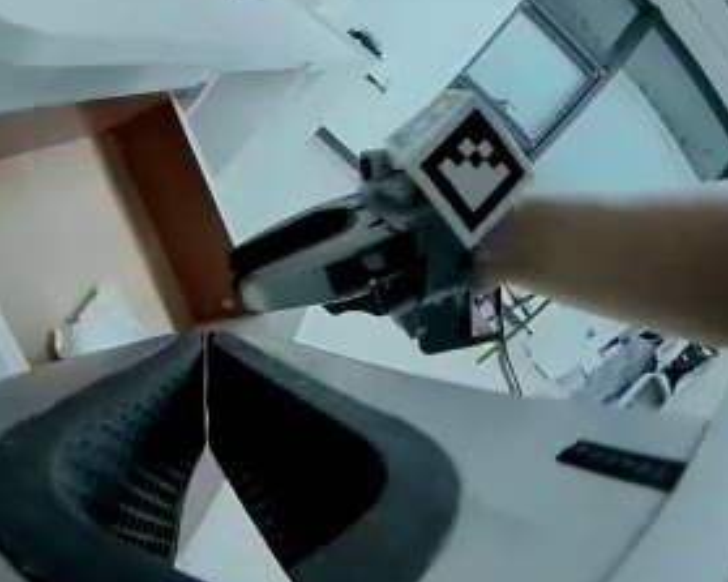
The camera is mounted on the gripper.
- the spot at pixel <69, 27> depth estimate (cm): 7.1
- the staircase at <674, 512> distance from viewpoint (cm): not in the image
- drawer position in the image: <53, 228>
